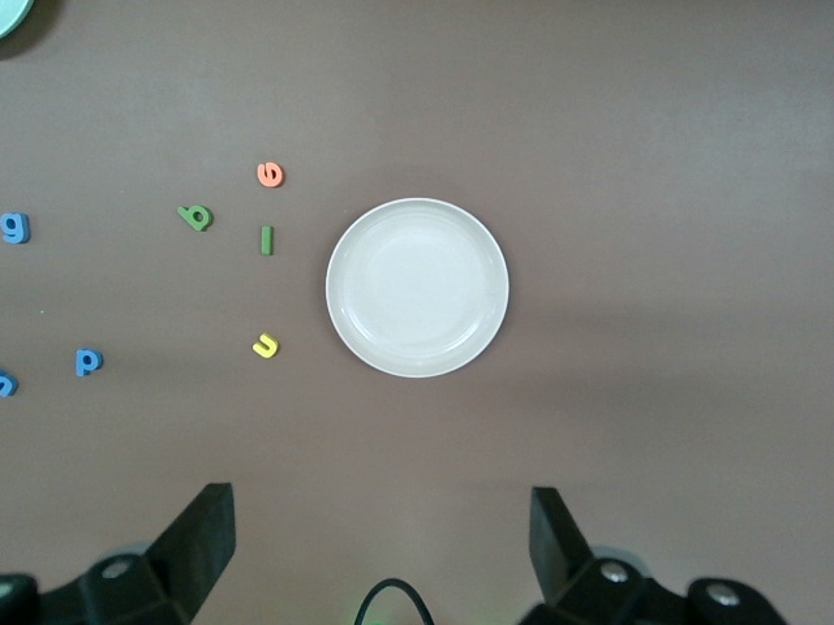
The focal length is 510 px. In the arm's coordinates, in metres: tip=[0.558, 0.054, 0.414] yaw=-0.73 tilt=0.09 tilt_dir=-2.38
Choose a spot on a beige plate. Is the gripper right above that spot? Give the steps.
Beige plate: at (417, 288)
Where the gripper would land: (409, 291)
Offset right in the picture ≈ 0.009 m
Offset up in the picture ≈ 0.003 m
Picture right, in the arm's axes = (cos(yaw), sin(yaw)) = (cos(-0.73), sin(-0.73)) = (0.745, -0.667)
Picture up, in the arm's axes = (-sin(yaw), cos(yaw)) = (0.667, 0.745)
Move = offset right × picture right + offset up × picture up = 0.009 × (0.745, -0.667) + 0.003 × (0.667, 0.745) = (0.009, -0.004) m
Goal = tip + move = (0.558, 0.054) + (0.009, -0.004) = (0.567, 0.050) m
Length of the move = √(0.009² + (-0.004)²) = 0.010 m
Lined up (within 0.02 m)? 0.010 < 0.02, so yes
